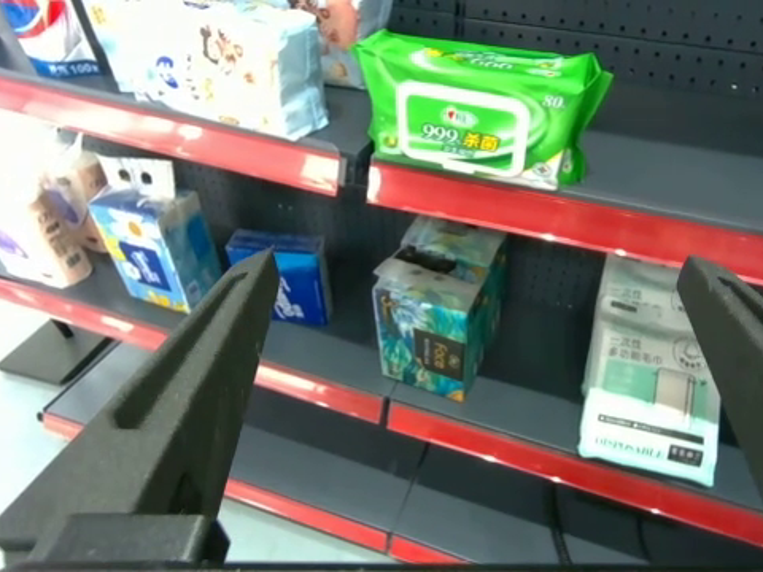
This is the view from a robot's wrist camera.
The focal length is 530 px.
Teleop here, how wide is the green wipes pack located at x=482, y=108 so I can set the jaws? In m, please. 0.108
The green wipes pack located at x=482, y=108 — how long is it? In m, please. 0.188
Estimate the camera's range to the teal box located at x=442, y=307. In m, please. 0.642
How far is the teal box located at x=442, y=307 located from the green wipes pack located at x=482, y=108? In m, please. 0.277
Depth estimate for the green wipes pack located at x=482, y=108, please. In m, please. 0.421
